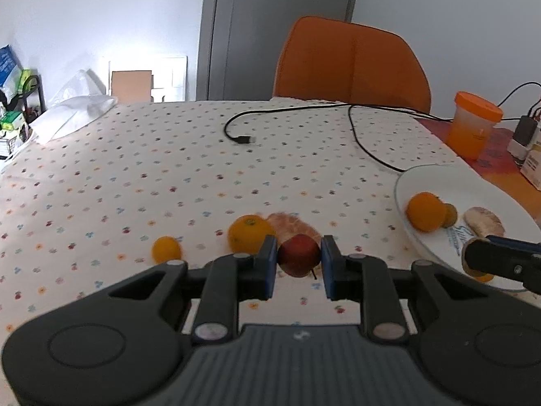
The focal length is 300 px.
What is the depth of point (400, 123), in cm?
58.6
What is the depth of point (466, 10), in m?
0.914
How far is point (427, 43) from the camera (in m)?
1.147
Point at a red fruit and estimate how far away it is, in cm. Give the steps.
Pixel: (298, 255)
Endpoints: (285, 241), (312, 269)
Size in pixels = sqrt((312 - 285)**2 + (269 - 241)**2) = 39 px
True size ~ 1.7 cm
Distance = focal length * true size / size in pixels = 300 * 1.7 / 39 = 13.1 cm
